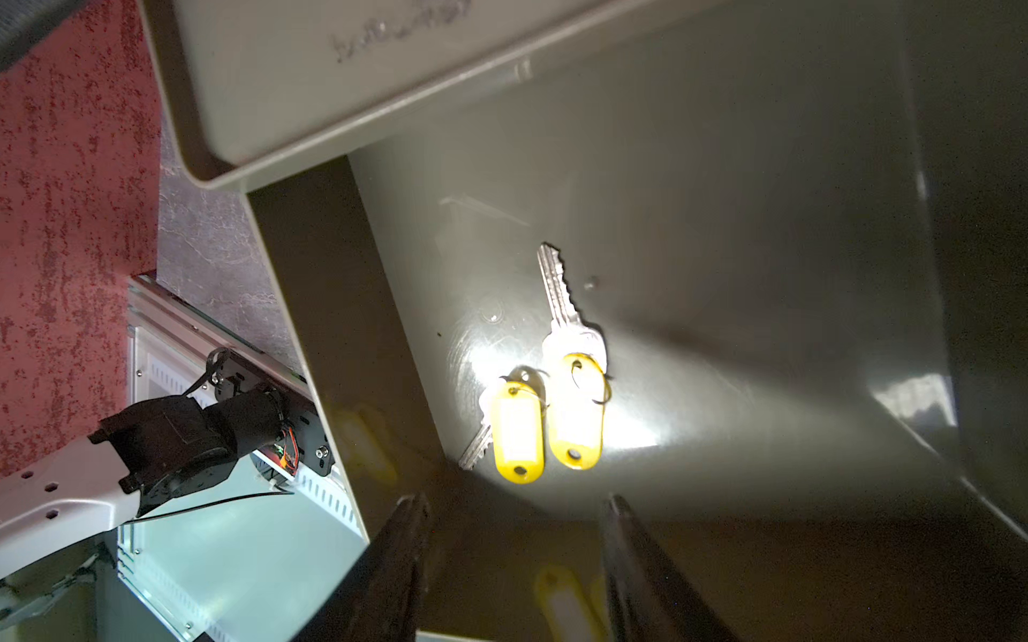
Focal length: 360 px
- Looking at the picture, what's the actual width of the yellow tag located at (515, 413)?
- 2 centimeters
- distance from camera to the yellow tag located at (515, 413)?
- 16 centimeters
